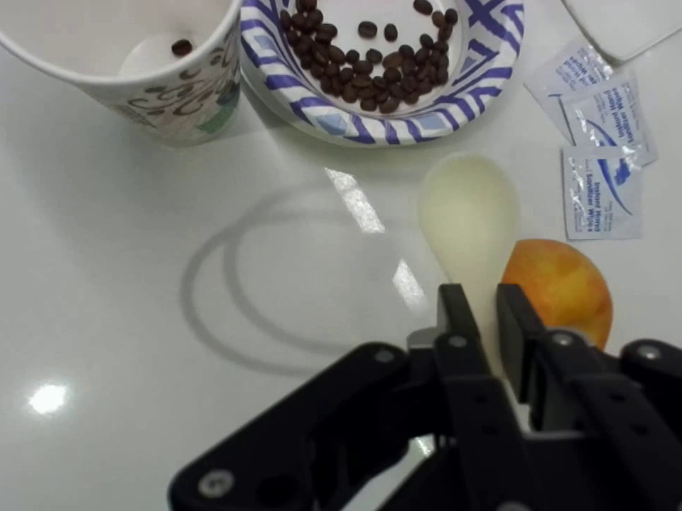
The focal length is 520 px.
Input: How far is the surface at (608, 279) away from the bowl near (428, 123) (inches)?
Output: 5.8
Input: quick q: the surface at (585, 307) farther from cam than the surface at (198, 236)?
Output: no
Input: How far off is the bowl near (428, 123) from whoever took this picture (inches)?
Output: 10.3
